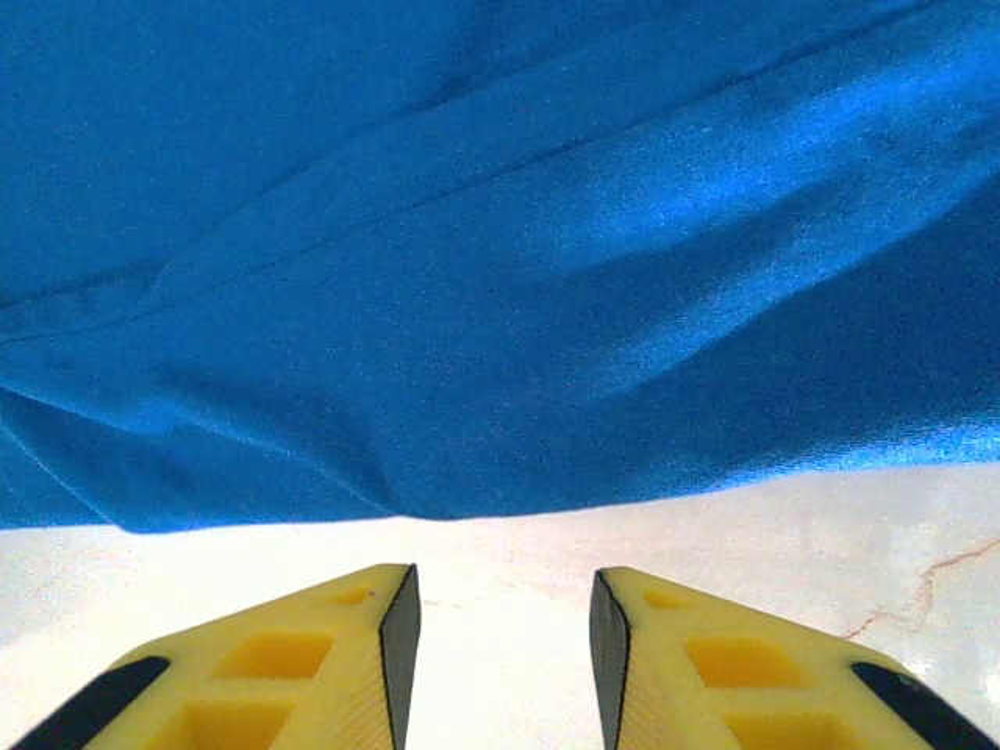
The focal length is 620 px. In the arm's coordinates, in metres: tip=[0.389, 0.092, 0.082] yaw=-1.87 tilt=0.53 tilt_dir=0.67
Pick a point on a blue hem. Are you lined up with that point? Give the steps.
Blue hem: at (469, 508)
Going straight down, the gripper lands at: (614, 477)
Error right in the image ≈ -0.039 m
Error up in the image ≈ -0.014 m
Image right, in the arm's axes = (cos(yaw), sin(yaw)) = (cos(-1.87), sin(-1.87)) = (-0.295, -0.956)
Image up, in the arm's axes = (-sin(yaw), cos(yaw)) = (0.956, -0.295)
Move = error right · image right + error up · image up = -0.039 · (-0.295, -0.956) + (-0.014) · (0.956, -0.295) = (-0.002, 0.041) m
New position = tip + move = (0.389, 0.092) + (-0.002, 0.041) = (0.387, 0.133) m
Length of the move = √((-0.002)² + 0.041²) = 0.041 m
Lined up (within 0.02 m)? 0.041 ≥ 0.02, so no
